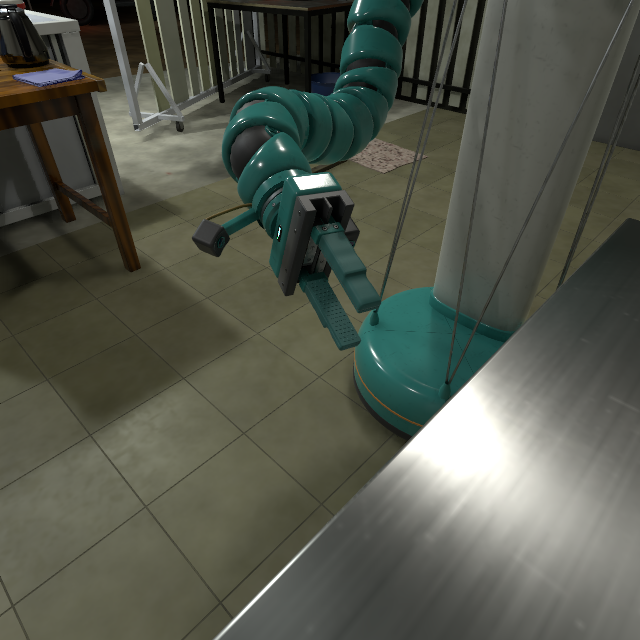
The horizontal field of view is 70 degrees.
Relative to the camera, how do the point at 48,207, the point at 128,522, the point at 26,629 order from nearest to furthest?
the point at 26,629
the point at 128,522
the point at 48,207

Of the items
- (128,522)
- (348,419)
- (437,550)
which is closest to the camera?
(437,550)

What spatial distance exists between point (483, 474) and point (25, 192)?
2.56 metres

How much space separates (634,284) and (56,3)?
14412mm

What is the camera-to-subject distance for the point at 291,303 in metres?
1.74

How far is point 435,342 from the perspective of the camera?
1.27 meters

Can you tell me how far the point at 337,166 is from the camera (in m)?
2.82

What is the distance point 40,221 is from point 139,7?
1707 mm

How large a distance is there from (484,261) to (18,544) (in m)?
1.30

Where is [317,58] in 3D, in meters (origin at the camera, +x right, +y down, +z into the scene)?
(-0.024, -2.523, 4.432)

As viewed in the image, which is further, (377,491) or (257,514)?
(257,514)

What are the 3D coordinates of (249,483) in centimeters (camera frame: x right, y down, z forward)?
(-17.7, 41.1, 115.6)

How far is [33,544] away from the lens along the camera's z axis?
3.404 feet

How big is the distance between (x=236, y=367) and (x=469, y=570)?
133.6 cm

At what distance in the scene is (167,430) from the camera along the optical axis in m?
1.28

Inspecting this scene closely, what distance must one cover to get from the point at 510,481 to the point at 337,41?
4.76 m

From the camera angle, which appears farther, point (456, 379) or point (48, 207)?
point (48, 207)

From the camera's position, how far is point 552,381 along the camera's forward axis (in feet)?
0.85

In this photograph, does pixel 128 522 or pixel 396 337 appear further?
pixel 396 337

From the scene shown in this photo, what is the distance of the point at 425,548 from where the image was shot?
0.19m

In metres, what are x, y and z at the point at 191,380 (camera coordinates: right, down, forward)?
(-0.400, 0.188, 1.430)

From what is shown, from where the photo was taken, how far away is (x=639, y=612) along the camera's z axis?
0.17 meters

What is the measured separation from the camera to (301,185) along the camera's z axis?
38.5 cm
